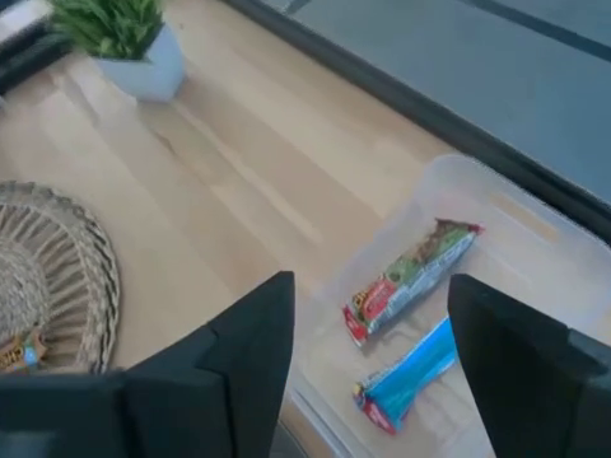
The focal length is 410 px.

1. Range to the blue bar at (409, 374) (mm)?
292 millimeters
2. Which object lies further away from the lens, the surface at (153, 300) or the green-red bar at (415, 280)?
the surface at (153, 300)
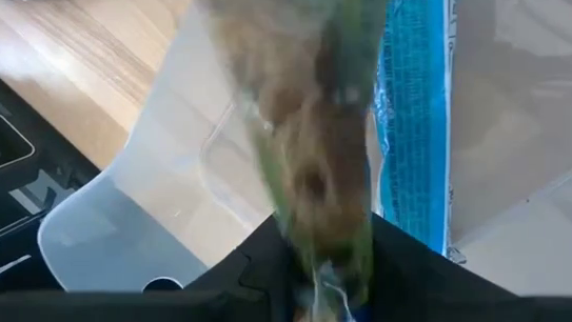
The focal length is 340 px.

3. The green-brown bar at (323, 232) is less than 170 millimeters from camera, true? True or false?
true
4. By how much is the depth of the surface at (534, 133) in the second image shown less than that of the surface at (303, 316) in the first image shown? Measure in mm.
224 millimeters
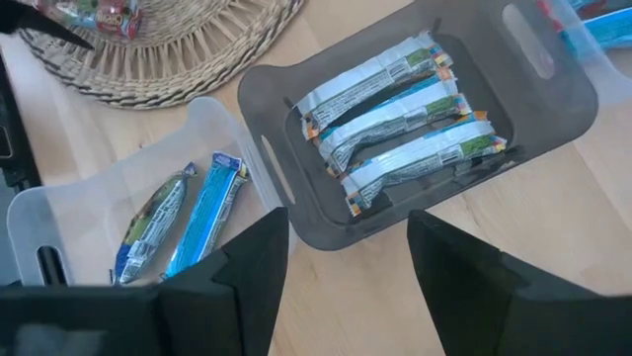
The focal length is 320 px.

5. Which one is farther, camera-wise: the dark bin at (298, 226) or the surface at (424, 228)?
the dark bin at (298, 226)
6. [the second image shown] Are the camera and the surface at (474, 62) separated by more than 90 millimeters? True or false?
true
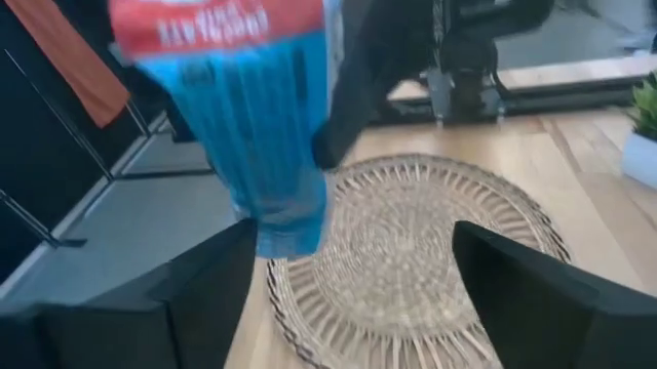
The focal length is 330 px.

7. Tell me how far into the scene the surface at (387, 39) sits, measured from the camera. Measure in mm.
99 millimeters
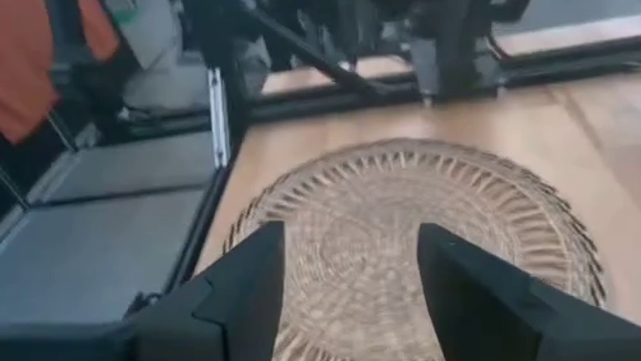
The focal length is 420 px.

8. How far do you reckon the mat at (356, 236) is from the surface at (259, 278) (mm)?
392 millimeters
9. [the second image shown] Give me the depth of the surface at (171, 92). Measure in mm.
178 millimeters
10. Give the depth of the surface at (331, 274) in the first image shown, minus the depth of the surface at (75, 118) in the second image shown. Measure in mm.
135 millimeters
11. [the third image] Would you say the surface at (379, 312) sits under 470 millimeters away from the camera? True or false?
true
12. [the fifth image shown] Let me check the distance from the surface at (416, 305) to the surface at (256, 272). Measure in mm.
334 millimeters
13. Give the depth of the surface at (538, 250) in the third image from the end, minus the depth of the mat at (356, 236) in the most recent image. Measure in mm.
-212 millimeters
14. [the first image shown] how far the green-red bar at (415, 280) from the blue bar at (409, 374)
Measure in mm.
68 millimeters
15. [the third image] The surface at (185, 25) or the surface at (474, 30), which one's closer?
the surface at (474, 30)
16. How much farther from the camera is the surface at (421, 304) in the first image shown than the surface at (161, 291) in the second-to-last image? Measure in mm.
262 millimeters
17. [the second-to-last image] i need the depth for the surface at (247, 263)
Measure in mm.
97 millimeters
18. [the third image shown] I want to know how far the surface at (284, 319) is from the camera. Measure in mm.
277 millimeters
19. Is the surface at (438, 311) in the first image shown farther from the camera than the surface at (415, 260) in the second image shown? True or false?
true
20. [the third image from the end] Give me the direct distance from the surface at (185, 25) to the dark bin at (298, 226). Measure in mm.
259 millimeters
